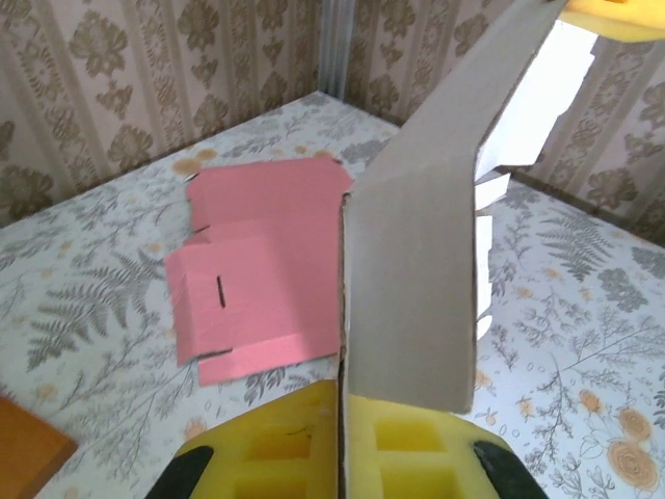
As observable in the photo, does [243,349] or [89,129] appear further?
[89,129]

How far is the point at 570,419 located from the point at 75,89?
63.3 cm

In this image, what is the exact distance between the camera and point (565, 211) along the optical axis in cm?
59.9

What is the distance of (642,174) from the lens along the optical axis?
578 millimetres

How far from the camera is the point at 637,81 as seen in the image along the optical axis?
0.53 metres

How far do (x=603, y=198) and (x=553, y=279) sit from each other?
0.23 meters

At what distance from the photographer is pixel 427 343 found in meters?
0.06

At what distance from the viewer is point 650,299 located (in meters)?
0.49

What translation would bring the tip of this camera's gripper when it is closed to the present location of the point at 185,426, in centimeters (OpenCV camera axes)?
(-12.6, 11.1, 23.7)

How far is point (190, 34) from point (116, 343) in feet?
1.38

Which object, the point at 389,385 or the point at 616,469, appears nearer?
the point at 389,385

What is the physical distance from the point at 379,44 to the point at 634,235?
1.710ft

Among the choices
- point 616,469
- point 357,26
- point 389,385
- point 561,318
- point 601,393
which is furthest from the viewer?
point 357,26

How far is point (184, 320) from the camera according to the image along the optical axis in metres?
0.39

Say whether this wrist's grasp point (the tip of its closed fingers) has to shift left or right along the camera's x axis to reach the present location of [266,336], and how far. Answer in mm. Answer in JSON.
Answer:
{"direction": "left", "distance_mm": 67}

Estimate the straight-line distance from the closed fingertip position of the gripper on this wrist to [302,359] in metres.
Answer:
0.29

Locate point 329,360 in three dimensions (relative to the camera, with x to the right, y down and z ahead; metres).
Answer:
(-0.006, 0.105, 0.388)

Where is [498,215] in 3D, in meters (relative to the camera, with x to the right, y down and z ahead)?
(0.231, -0.049, 0.574)

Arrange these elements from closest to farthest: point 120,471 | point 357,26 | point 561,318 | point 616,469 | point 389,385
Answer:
point 389,385
point 120,471
point 616,469
point 561,318
point 357,26

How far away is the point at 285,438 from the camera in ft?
0.24

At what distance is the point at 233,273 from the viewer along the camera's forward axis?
0.42m

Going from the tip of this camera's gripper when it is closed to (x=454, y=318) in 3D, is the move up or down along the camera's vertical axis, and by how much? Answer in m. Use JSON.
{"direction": "up", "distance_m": 0.024}

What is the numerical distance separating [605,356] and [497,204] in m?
0.25

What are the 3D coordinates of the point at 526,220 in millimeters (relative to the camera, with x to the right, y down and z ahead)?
(270, -42, 573)

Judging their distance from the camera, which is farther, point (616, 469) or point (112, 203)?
point (112, 203)

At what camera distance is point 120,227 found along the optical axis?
19.10 inches

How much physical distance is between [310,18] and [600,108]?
49.3 centimetres
